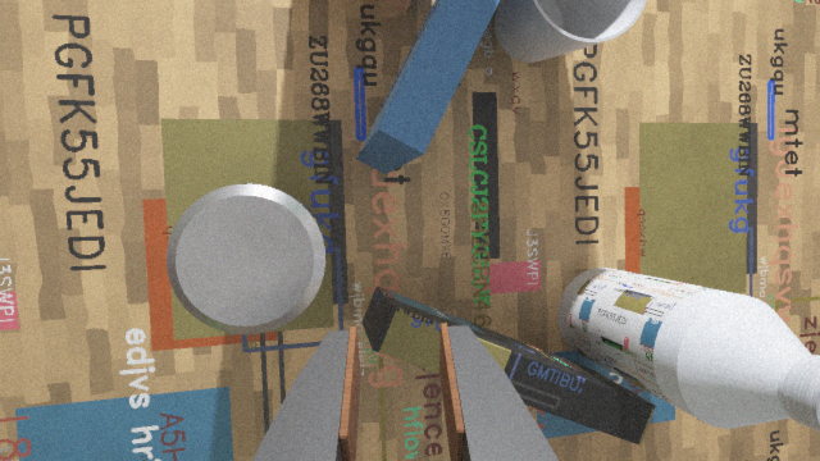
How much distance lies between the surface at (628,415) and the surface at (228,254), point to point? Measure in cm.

24.8

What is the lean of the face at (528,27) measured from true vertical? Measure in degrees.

10

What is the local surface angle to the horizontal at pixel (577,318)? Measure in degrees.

90

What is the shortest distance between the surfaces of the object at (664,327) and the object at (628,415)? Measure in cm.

0.7

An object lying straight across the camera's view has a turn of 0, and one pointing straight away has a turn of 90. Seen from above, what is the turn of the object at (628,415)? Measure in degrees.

23

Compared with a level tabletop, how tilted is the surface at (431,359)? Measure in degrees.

0

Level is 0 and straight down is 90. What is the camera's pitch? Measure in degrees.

78

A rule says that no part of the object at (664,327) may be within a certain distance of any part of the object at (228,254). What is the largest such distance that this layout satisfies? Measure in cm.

17.5

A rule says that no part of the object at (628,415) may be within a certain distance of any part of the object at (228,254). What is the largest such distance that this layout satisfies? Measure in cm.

4.3

